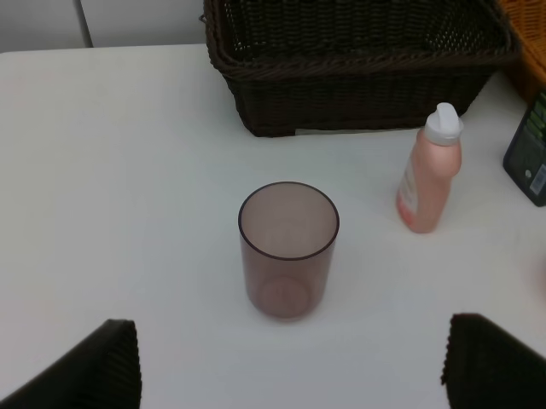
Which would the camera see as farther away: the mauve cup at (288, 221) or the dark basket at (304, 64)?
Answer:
the dark basket
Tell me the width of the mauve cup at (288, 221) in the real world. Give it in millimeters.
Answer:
~62 mm
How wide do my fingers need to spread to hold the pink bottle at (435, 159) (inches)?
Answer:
~1.6 in
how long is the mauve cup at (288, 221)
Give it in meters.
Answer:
~0.105 m
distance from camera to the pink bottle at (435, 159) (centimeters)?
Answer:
~41.3 cm
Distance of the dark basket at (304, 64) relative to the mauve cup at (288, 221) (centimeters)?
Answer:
~15.5 cm
